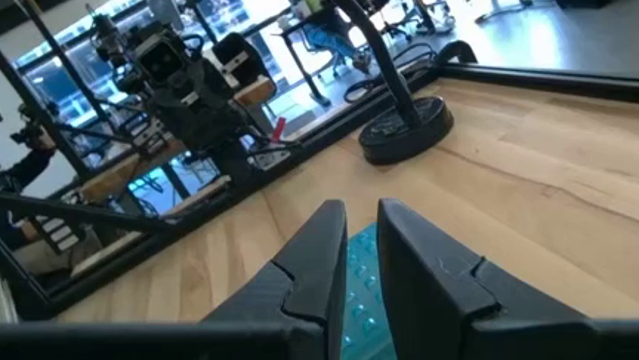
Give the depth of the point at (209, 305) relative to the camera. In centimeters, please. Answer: around 52cm
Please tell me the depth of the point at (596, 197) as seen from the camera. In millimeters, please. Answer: around 362mm
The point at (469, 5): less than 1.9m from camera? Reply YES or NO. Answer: NO
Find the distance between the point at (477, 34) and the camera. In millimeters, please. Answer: around 3757mm
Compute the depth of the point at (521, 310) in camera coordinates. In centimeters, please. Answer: around 6cm
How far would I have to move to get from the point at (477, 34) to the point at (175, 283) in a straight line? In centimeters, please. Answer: around 369cm
